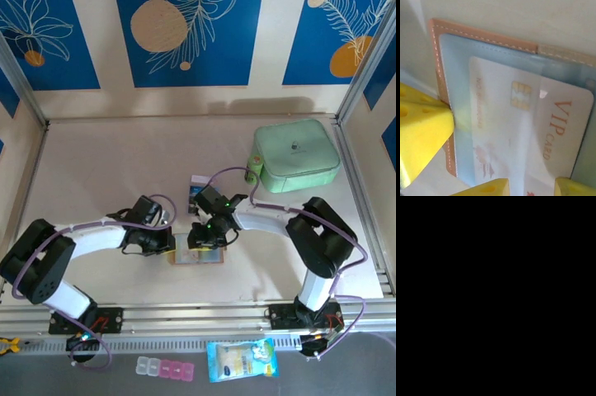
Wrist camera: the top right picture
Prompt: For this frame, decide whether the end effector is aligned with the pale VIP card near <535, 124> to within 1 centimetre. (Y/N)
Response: N

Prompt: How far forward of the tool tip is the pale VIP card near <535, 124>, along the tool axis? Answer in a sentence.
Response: Along where the gripper points, the separation between its tips and the pale VIP card near <535, 124> is 0.9 centimetres.

